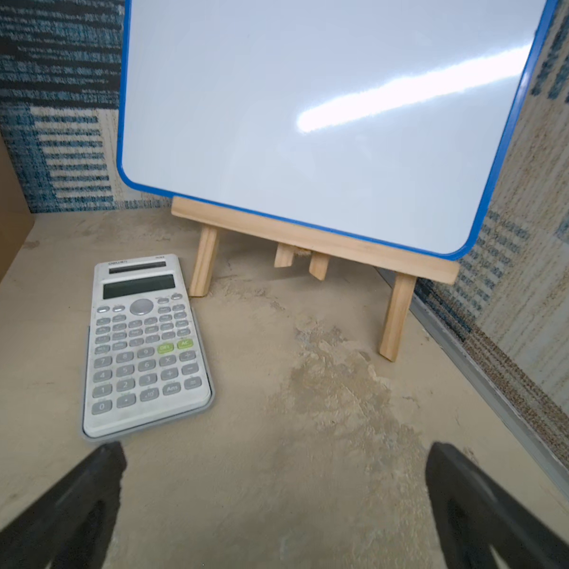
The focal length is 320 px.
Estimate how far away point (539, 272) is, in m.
0.270
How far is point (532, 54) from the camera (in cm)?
20.1
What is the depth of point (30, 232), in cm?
36.4
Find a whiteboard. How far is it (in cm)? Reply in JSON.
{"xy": [333, 115], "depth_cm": 23.4}
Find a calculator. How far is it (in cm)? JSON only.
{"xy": [146, 370], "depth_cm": 22.6}
